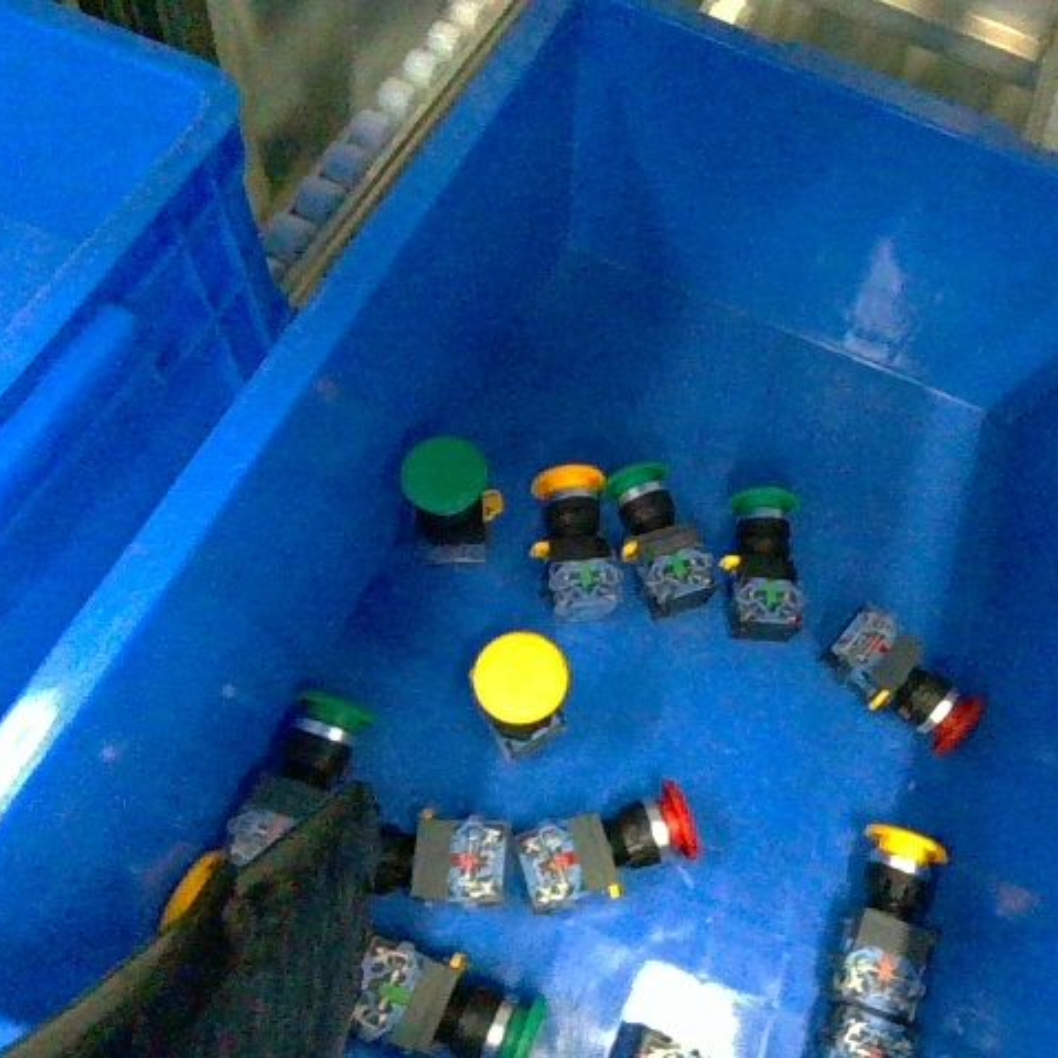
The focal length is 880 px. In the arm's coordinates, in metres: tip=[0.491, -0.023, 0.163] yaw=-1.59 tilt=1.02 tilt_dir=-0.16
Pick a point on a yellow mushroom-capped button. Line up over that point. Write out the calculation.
Yellow mushroom-capped button: at (519, 679)
Where the gripper would land: (509, 915)
Gap right in the image ≈ -0.009 m
Gap up in the image ≈ 0.081 m
Image right, in the arm's axes = (cos(yaw), sin(yaw)) = (cos(-1.59), sin(-1.59)) = (-0.019, -1.000)
Image up, in the arm's axes = (-sin(yaw), cos(yaw)) = (1.000, -0.019)
Move = gap right × image right + gap up × image up = -0.009 × (-0.019, -1.000) + 0.081 × (1.000, -0.019) = (0.081, 0.007) m
Goal = tip + move = (0.491, -0.023) + (0.081, 0.007) = (0.572, -0.016) m
Length of the move = √(0.081² + 0.007²) = 0.081 m
Lined up before the move (within 0.02 m)? 0.081 ≥ 0.02, so no
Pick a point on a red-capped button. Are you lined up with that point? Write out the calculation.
Red-capped button: at (679, 818)
Where the gripper would land: (509, 915)
Gap right in the image ≈ 0.064 m
Gap up in the image ≈ 0.038 m
Image right, in the arm's axes = (cos(yaw), sin(yaw)) = (cos(-1.59), sin(-1.59)) = (-0.019, -1.000)
Image up, in the arm's axes = (-sin(yaw), cos(yaw)) = (1.000, -0.019)
Move = gap right × image right + gap up × image up = 0.064 × (-0.019, -1.000) + 0.038 × (1.000, -0.019) = (0.037, -0.065) m
Goal = tip + move = (0.491, -0.023) + (0.037, -0.065) = (0.528, -0.088) m
Length of the move = √(0.037² + (-0.065)²) = 0.075 m
Lined up (within 0.02 m)? 0.075 ≥ 0.02, so no
